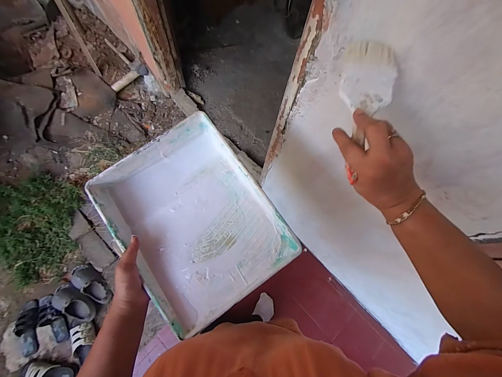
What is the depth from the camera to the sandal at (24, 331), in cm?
105.4
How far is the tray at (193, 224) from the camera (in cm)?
45.8
